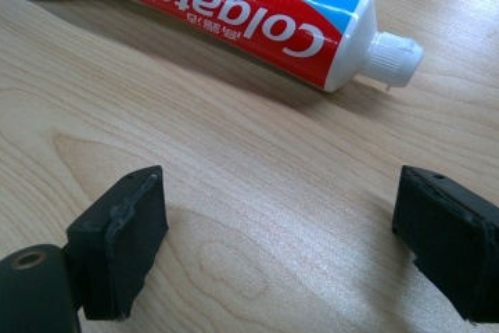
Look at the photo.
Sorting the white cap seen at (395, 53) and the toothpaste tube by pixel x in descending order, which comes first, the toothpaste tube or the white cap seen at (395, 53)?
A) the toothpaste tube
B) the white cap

B

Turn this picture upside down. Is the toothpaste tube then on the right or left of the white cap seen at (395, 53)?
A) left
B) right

B

